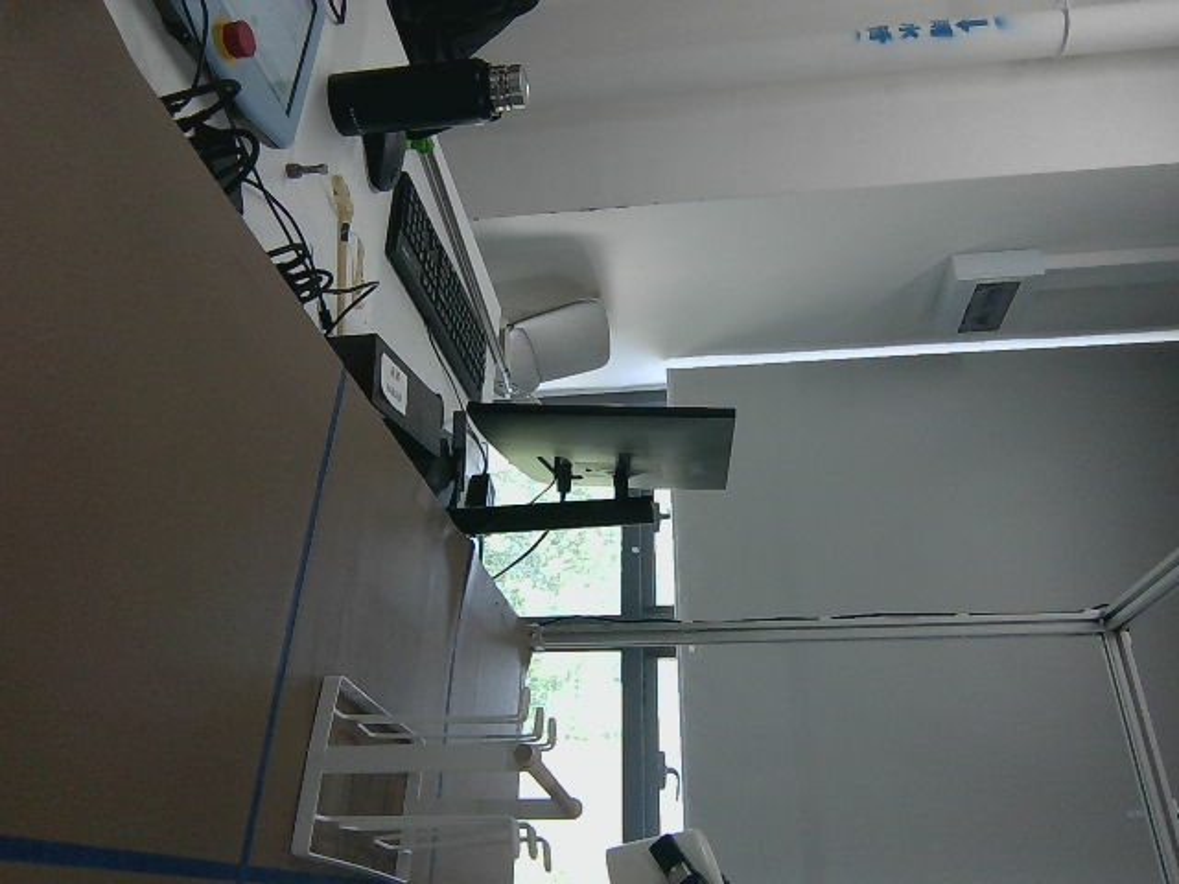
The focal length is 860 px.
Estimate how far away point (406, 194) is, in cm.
118.8
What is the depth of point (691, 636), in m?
1.383
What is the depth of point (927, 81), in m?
2.310
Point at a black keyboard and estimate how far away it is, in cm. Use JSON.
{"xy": [419, 258], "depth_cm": 122.2}
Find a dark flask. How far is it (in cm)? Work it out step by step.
Position in the image: (468, 91)
Edge pixels: (331, 107), (525, 86)
Span in the image = √((525 − 331)² + (107 − 86)²) = 195 px
Actual span ≈ 22.6 cm
Distance = focal length × actual span ÷ span in the image = 860 × 22.6 ÷ 195 = 99.7 cm
